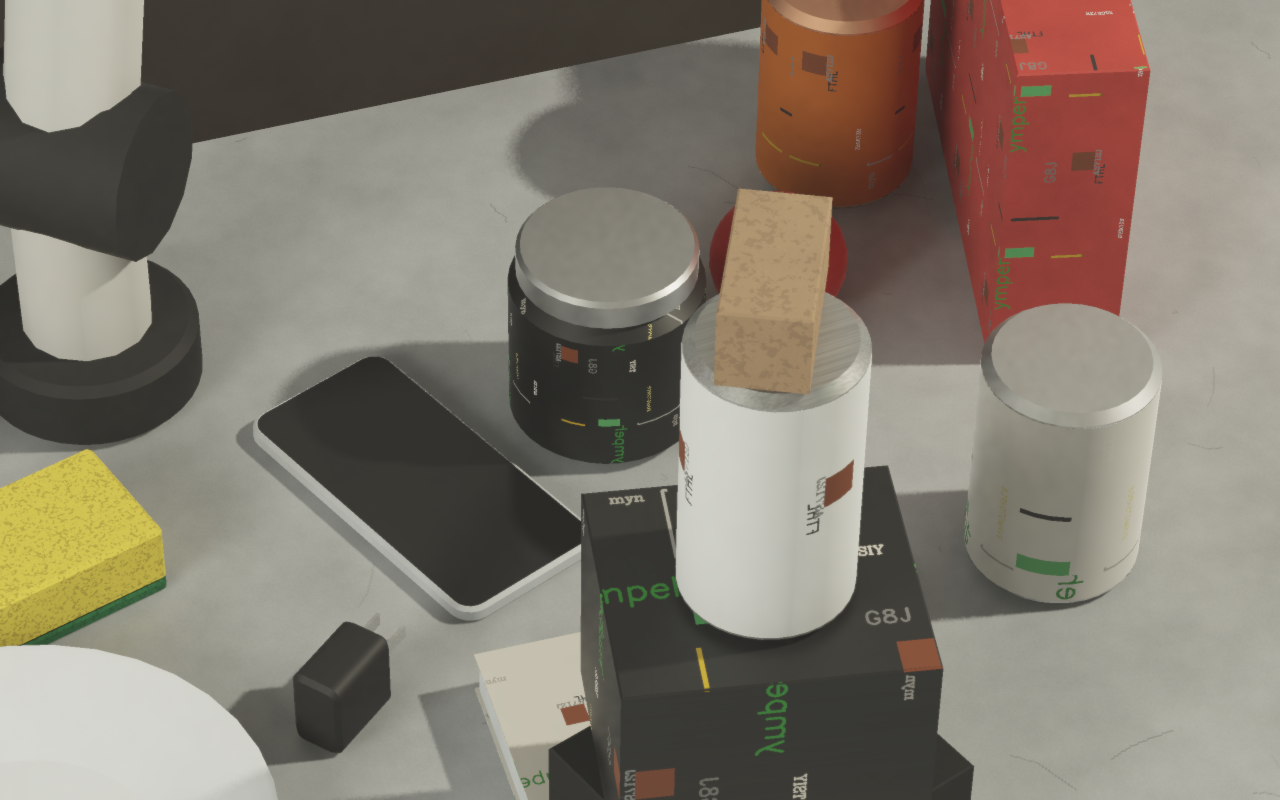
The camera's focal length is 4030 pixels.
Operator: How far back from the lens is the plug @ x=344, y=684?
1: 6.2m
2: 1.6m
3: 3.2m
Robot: 2
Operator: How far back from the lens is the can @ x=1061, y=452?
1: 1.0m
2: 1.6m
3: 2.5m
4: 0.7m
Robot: 2
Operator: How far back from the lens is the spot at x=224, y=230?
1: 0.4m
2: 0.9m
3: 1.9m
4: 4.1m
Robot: 3
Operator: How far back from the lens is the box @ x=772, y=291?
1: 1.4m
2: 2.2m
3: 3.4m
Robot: 1
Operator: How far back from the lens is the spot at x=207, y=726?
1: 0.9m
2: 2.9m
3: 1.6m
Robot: 3
